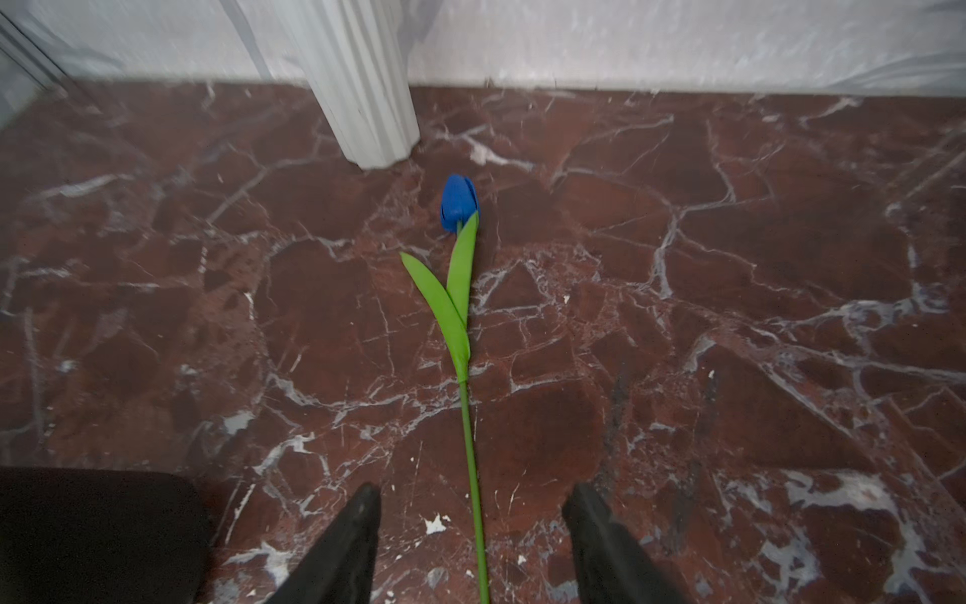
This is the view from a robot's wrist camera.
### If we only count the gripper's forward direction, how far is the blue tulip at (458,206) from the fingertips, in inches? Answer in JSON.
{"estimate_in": 8.3}

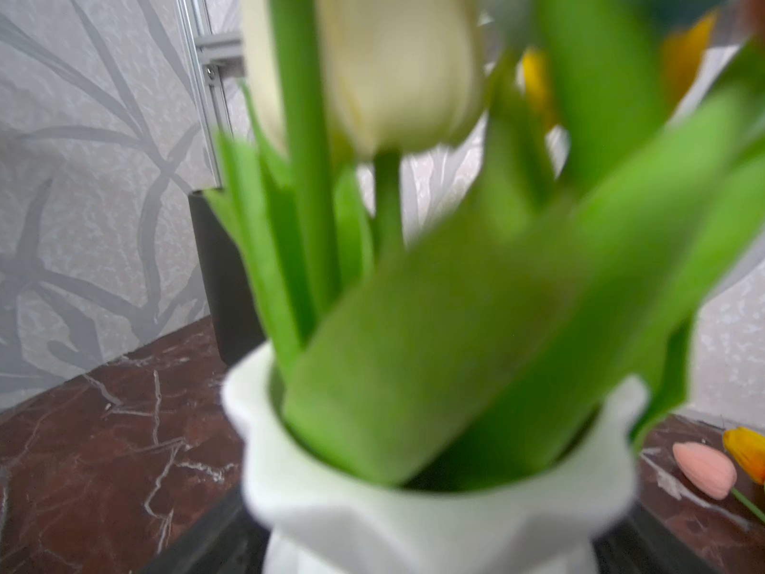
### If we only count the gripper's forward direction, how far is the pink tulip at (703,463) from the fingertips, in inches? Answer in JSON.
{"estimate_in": 4.9}

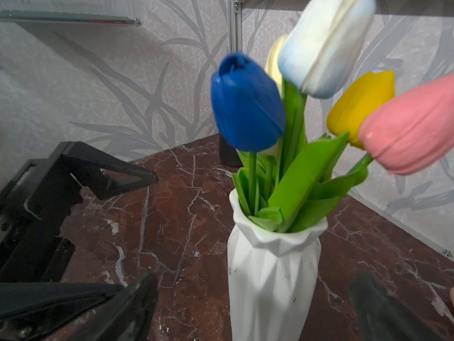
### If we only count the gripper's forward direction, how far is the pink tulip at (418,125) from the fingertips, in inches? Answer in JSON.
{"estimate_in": 0.7}

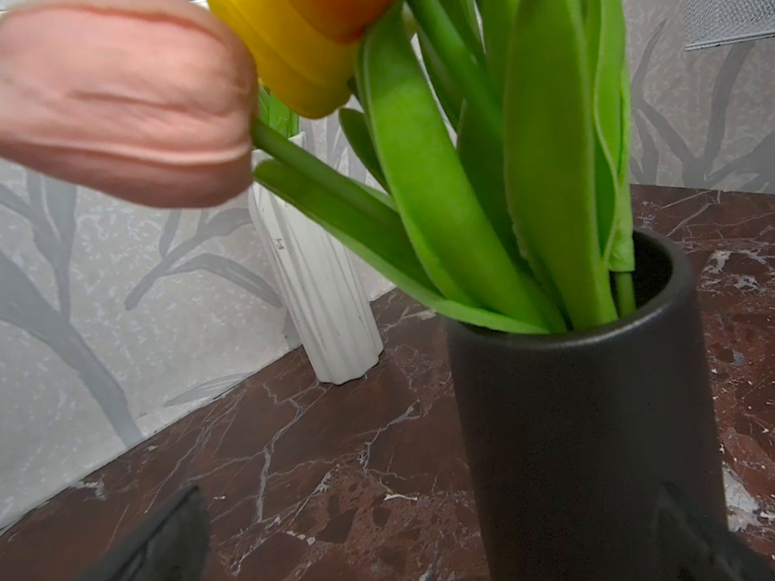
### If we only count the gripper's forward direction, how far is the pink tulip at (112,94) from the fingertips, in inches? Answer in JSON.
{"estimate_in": 0.6}

